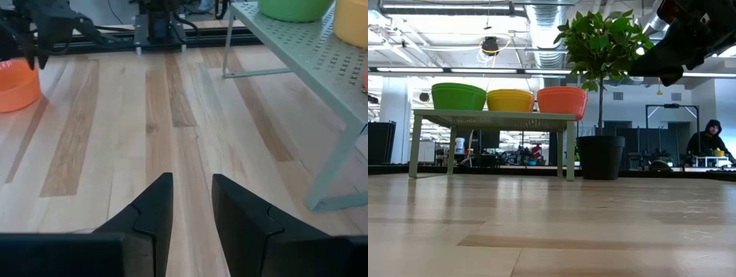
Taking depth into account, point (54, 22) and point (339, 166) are 15.5 in apart.
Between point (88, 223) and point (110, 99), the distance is 9.6 in.
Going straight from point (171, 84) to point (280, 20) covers 8.5 in.
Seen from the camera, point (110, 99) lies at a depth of 17.7 in.
